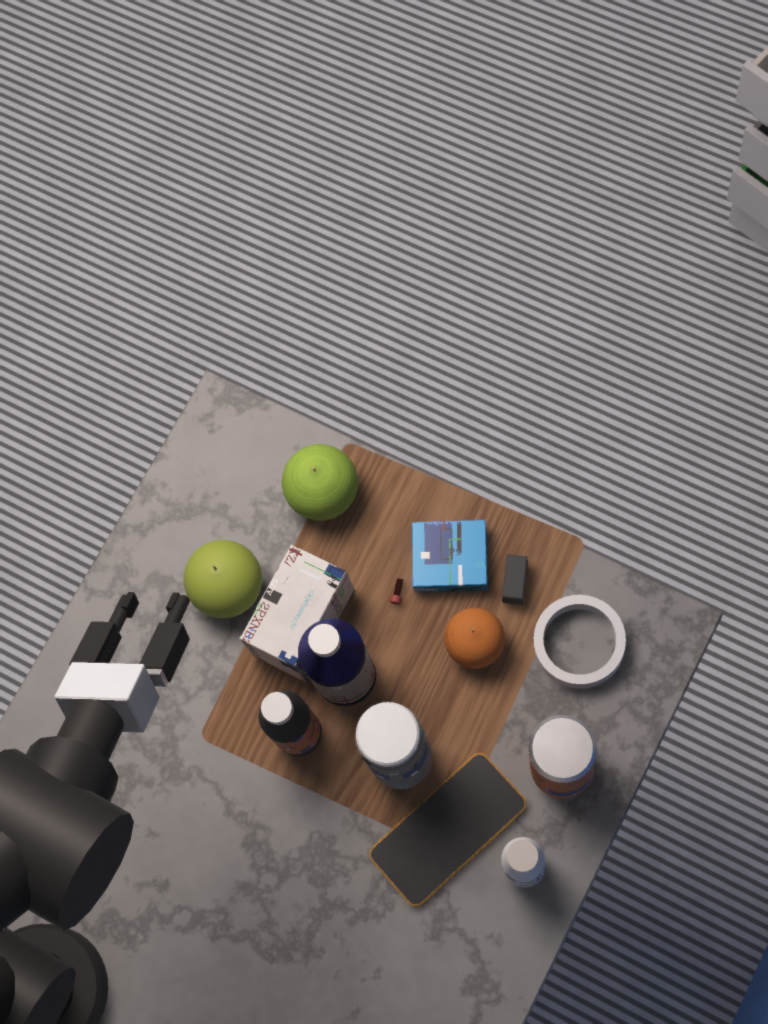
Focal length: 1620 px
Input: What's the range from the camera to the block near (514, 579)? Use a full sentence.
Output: The distance from the camera to the block near (514, 579) is 1.72 metres.
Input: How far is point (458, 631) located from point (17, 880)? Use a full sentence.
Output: The real-world distance between point (458, 631) and point (17, 880) is approximately 0.61 metres.
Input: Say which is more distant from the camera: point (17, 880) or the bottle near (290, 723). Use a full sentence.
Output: From the camera's viewpoint, the farther of point (17, 880) and the bottle near (290, 723) is the bottle near (290, 723).
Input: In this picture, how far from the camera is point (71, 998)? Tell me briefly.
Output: The range from the camera to point (71, 998) is 1.62 metres.
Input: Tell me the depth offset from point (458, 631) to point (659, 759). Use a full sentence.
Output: The difference in camera distance, point (659, 759) minus point (458, 631), is 0.86 metres.
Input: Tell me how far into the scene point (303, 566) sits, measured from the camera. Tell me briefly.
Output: Point (303, 566) is at a depth of 1.69 metres.
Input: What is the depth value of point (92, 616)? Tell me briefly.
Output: The camera sees point (92, 616) at a depth of 1.78 metres.
